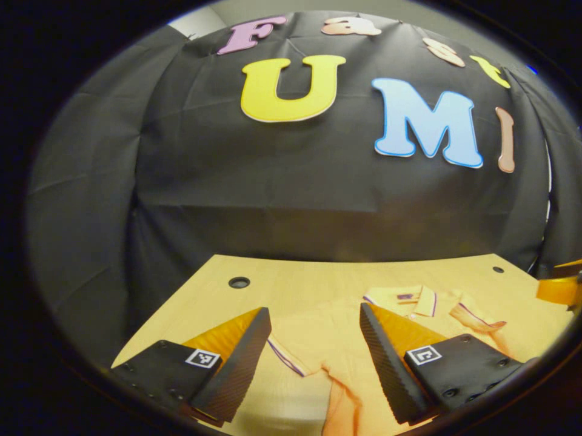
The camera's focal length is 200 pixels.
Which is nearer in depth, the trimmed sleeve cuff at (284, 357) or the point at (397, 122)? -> The trimmed sleeve cuff at (284, 357).
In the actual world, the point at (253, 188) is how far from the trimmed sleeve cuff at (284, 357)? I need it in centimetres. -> 50.1 centimetres.
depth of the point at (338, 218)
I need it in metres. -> 0.551 metres.
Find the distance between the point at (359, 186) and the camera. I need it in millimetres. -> 527 millimetres.
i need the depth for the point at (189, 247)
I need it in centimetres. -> 65.8 centimetres.
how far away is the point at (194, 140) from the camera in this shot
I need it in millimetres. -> 585 millimetres.
